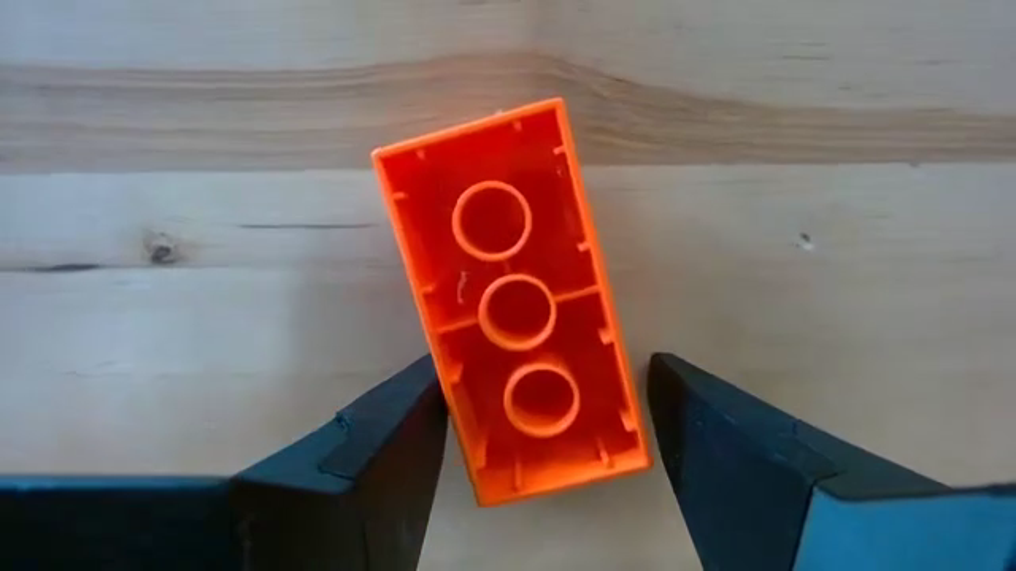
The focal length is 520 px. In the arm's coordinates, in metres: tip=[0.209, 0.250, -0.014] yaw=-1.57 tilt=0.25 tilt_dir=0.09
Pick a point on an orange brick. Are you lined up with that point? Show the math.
Orange brick: at (516, 341)
Going straight down, the gripper lands at: (559, 379)
Offset right in the image: about -0.009 m
Offset up in the image: about 0.012 m
Image right, in the arm's axes = (cos(yaw), sin(yaw)) = (cos(-1.57), sin(-1.57)) = (0.001, -1.000)
Image up, in the arm's axes = (-sin(yaw), cos(yaw)) = (1.000, 0.001)
Move = offset right * image right + offset up * image up = -0.009 * (0.001, -1.000) + 0.012 * (1.000, 0.001) = (0.012, 0.009) m
Goal = tip + move = (0.209, 0.250) + (0.012, 0.009) = (0.221, 0.259) m
Length of the move = sqrt(0.012^2 + 0.009^2) = 0.015 m
Lined up (within 0.02 m)? 0.015 < 0.02, so yes
